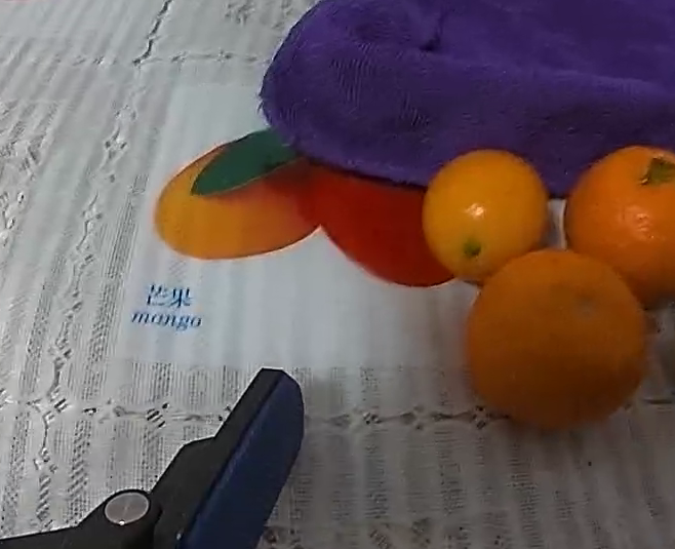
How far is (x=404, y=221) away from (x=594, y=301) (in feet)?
0.200

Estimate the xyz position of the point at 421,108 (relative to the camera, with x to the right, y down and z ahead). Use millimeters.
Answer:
(20, -42, 154)

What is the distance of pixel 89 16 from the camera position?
20.9 centimetres

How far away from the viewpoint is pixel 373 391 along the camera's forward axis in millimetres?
138

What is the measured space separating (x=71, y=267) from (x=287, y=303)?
0.056 metres

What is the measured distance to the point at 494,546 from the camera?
11.8 cm

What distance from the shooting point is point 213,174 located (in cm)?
17.1

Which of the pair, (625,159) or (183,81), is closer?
(625,159)

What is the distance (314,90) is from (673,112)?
9.9 centimetres

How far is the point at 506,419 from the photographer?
0.445 ft

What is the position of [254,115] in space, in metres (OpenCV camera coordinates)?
(-0.026, -0.047, 0.186)

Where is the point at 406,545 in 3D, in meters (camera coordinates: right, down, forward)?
(0.011, 0.054, 0.118)

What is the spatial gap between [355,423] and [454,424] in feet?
0.071

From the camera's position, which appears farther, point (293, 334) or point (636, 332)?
point (293, 334)

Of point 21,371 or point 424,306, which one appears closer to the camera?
point 21,371

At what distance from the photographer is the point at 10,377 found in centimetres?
13.0

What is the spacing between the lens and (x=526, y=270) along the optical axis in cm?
12.8

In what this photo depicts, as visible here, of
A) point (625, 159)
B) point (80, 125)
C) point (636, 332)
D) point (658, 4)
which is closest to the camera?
point (636, 332)

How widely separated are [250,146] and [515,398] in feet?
0.336

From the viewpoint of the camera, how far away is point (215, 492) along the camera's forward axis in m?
0.085

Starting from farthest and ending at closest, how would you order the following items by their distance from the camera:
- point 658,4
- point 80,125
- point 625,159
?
point 658,4 > point 80,125 > point 625,159

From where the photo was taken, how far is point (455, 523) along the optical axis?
121 mm

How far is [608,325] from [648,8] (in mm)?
218
